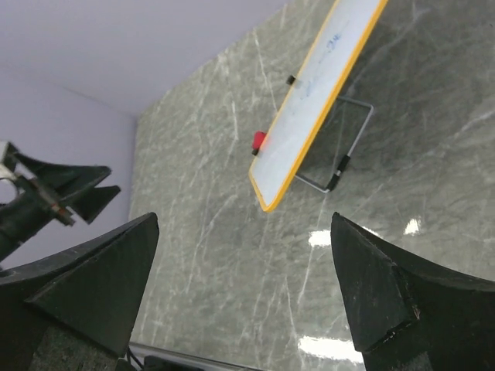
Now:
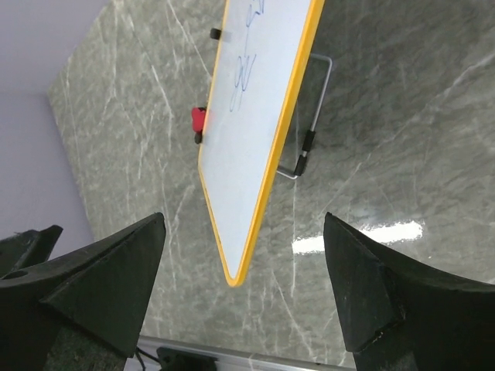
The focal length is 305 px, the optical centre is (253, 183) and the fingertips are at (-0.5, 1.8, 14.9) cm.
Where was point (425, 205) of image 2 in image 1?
[431, 221]
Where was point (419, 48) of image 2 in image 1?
[439, 104]
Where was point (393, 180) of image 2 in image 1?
[407, 199]
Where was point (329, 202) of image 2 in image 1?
[351, 215]
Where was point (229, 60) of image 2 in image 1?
[294, 101]
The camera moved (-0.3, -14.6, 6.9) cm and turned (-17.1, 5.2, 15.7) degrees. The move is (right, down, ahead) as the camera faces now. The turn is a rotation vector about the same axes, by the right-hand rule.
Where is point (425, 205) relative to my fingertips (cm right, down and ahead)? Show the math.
Match in image 1: (431, 221)
Lens distortion: small
With the camera's turn undone = (431, 221) rotated by (17.1, -5.2, -15.7) degrees = (392, 85)
Disparity in y = 85 - 205 = -120 px
Pixels from centre = 85 - 183 = -98 px
Depth = (focal length × move down - pixels from centre × move ahead) / disparity = (305 × (-14.6) - (-98) × 6.9) / (-120) = (-4453 - (-676.2)) / (-120) = -3776.8 / (-120) = 31.5 cm
Right of the camera ≈ 18.1 cm
Down from the camera ≈ 2.2 cm
Offset = (right, down, depth) - fingertips = (18.1, 2.2, 31.5) - (-0.5, 1.8, 14.9) = (18.6, 0.4, 16.6) cm
Between the fingers? no
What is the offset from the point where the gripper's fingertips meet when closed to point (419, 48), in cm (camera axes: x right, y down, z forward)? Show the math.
Match in image 1: (439, 104)
Lens distortion: small
With the camera's turn undone = (439, 104) rotated by (17.1, -5.2, -15.7) degrees = (385, -49)
Disparity in y = -49 - 48 = -97 px
Pixels from centre = -49 - 183 = -232 px
Depth = (focal length × move down - pixels from centre × move ahead) / disparity = (305 × (-14.6) - (-232) × 6.9) / (-97) = (-4453 - (-1600.8)) / (-97) = -2852.2 / (-97) = 29.4 cm
Right of the camera ≈ 16.3 cm
Down from the camera ≈ -13.3 cm
Offset = (right, down, depth) - fingertips = (16.3, -13.3, 29.4) - (-0.5, 1.8, 14.9) = (16.8, -15.1, 14.5) cm
Between the fingers? no
